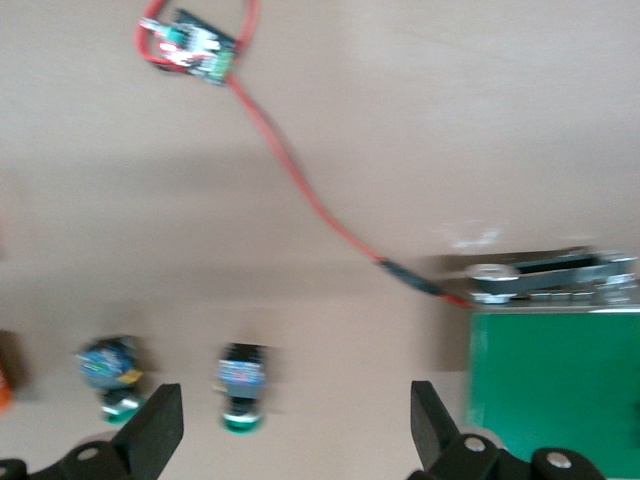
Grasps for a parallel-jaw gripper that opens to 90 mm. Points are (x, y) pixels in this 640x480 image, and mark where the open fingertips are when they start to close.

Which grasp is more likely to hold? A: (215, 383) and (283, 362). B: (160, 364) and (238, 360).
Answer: A

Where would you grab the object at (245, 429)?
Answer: [[216, 382], [275, 385]]

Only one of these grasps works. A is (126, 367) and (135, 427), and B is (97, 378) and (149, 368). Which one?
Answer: B

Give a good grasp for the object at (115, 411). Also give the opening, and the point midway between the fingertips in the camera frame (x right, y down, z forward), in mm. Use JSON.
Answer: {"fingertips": [[98, 335], [138, 410]], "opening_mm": 90, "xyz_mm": [-200, 128, 378]}

